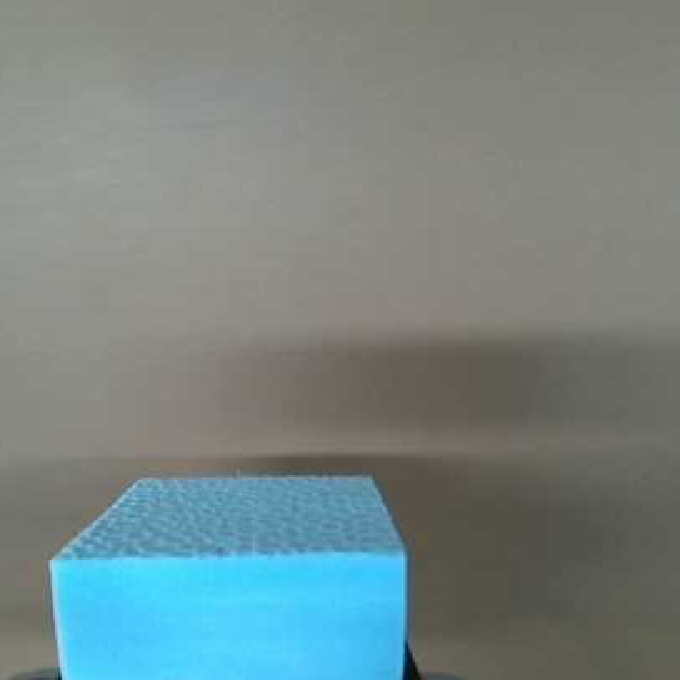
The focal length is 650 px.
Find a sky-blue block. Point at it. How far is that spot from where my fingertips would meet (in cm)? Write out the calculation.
Where the fingertips would meet: at (256, 637), depth ≈ 16.4 cm
Sky-blue block: at (212, 587), depth ≈ 10.8 cm
Forward = object depth − fingertip depth = 10.8 − 16.4 = -5.6 cm
Right of the fingertips ≈ -0.4 cm
Down from the fingertips ≈ -2.9 cm
Straight-line distance = √(forward² + right² + down²) = √((-5.6)² + (-0.4)² + (-2.9)²) = 6.3 cm
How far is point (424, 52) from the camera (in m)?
0.192
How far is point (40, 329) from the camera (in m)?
0.215
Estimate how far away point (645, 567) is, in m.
0.224
